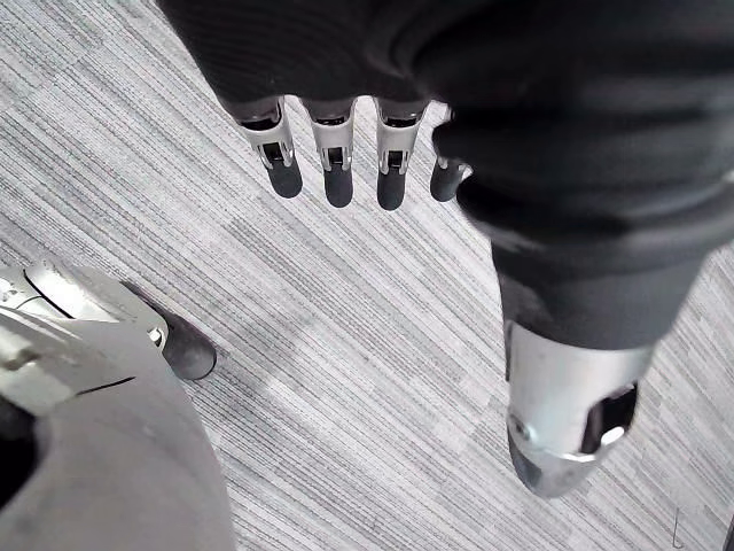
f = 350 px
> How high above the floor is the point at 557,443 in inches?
approx. 19.9 inches
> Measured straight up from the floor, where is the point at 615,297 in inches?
approx. 21.0 inches
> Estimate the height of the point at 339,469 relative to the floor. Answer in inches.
approx. 0.0 inches
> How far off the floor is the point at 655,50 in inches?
approx. 21.8 inches
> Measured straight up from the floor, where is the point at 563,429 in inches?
approx. 20.0 inches
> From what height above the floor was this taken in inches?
approx. 22.7 inches
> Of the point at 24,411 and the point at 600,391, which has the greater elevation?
the point at 600,391
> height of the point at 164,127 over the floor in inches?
approx. 0.0 inches
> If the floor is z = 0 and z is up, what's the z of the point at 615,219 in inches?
approx. 21.3 inches
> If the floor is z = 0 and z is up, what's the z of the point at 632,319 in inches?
approx. 21.0 inches
